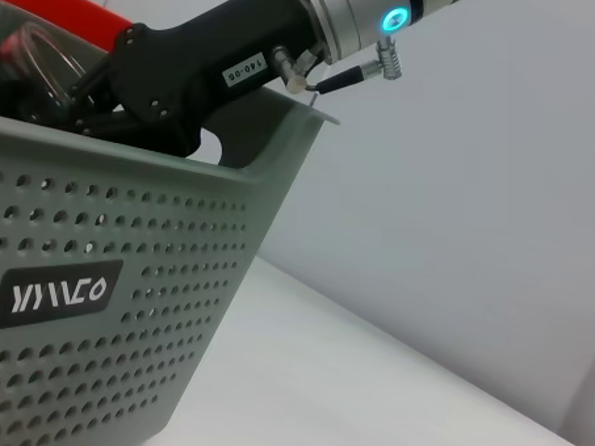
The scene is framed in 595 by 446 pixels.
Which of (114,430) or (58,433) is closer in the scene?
(58,433)

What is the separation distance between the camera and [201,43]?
0.356 m

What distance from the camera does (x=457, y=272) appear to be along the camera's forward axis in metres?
0.878

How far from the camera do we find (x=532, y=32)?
0.852 metres

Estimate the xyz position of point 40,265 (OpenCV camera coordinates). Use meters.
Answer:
(-0.082, 0.014, 0.251)

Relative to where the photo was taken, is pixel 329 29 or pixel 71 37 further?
pixel 71 37

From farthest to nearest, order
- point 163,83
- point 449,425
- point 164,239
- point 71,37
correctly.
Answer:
point 449,425 > point 71,37 > point 163,83 > point 164,239

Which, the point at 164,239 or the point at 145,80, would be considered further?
the point at 145,80

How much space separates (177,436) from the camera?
0.433 m

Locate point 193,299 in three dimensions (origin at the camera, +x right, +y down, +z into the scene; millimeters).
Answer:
(-47, 35, 360)

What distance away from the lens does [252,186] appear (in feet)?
1.122

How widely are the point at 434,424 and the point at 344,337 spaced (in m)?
0.144

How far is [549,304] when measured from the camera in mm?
848

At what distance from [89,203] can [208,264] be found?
0.105 metres

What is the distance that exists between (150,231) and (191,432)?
0.608 ft

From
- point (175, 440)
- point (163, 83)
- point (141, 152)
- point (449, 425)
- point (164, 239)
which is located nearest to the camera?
point (141, 152)

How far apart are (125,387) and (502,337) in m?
0.599

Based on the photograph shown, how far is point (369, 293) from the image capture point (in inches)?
35.81

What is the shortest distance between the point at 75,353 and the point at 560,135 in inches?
26.32

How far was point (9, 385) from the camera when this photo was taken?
26.7cm

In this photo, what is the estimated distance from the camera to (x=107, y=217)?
26.9 cm

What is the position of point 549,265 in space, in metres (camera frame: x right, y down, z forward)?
(0.258, 0.044, 0.848)

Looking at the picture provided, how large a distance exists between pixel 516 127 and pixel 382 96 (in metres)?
0.147
